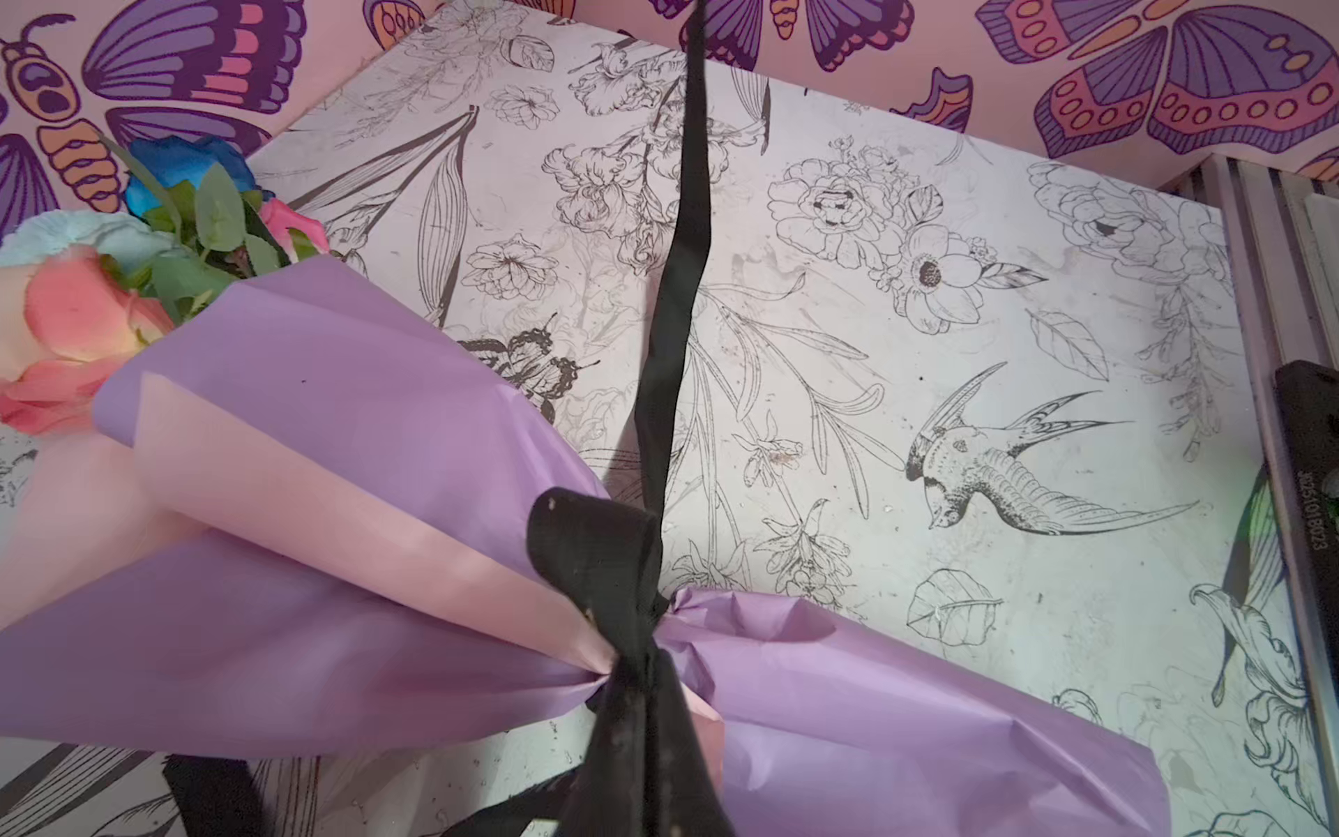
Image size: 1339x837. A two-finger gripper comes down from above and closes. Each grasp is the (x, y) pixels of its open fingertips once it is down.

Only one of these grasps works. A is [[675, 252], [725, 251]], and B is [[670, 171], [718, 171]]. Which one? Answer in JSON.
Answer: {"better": "B", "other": "slips"}

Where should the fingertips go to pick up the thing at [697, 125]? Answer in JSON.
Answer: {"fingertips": [[667, 152], [720, 153]]}

